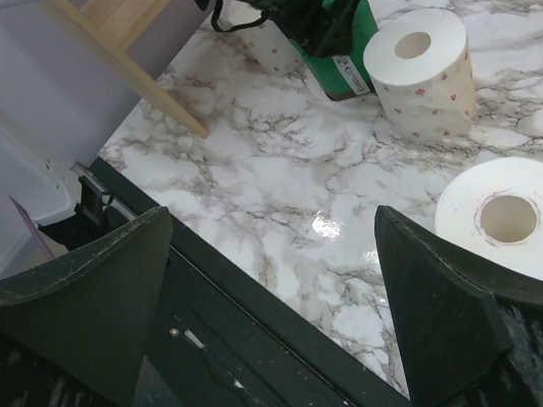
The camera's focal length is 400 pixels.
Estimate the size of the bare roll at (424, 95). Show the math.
True span ~ 15.2 cm
Edge pixels: (408, 12), (433, 141)
Span in the image = sqrt((433 - 408)**2 + (141 - 12)**2) = 131 px
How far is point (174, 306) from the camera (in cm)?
54.1
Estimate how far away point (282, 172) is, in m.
0.573
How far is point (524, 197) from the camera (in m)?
0.304
